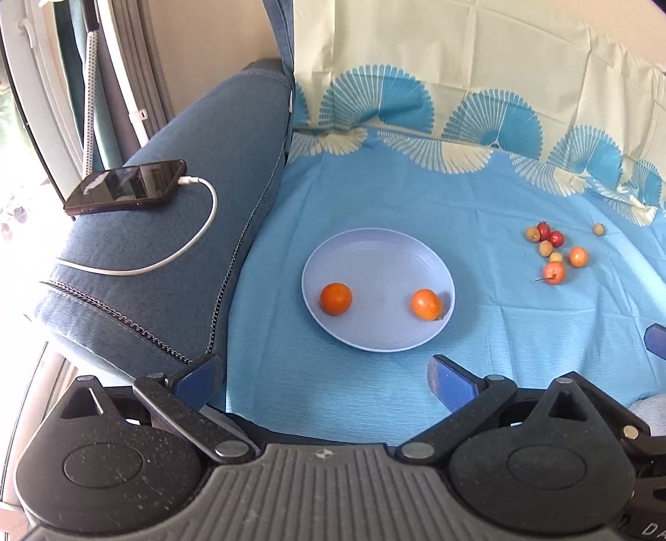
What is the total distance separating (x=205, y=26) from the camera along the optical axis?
672 millimetres

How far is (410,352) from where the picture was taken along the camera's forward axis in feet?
1.185

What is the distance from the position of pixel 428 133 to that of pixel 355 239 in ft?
1.300

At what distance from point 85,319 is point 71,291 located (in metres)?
0.037

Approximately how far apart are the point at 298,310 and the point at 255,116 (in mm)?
353

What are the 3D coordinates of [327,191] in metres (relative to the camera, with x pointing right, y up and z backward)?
(-0.009, 0.142, -0.553)

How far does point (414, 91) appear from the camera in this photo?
0.605m

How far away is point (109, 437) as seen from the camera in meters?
0.052

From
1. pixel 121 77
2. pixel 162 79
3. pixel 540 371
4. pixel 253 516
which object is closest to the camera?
pixel 253 516

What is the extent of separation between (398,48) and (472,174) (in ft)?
1.051

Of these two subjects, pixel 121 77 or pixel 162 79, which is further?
pixel 162 79

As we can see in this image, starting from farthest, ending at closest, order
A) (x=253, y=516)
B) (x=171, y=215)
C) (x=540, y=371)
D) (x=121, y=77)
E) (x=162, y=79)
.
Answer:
1. (x=162, y=79)
2. (x=121, y=77)
3. (x=540, y=371)
4. (x=171, y=215)
5. (x=253, y=516)

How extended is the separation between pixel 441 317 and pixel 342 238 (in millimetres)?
178

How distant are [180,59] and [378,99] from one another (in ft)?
2.162

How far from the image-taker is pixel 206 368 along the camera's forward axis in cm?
11.7

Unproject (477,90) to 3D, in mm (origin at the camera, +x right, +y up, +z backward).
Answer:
(329, 414, -583)

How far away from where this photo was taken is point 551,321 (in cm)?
38.4

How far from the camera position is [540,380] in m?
0.328

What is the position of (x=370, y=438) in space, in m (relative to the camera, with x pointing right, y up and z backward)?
(0.041, -0.177, -0.300)

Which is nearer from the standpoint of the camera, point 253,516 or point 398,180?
point 253,516

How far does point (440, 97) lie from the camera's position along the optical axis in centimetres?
60.5

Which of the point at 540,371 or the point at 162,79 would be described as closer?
the point at 540,371

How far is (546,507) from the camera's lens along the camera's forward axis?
3.5cm
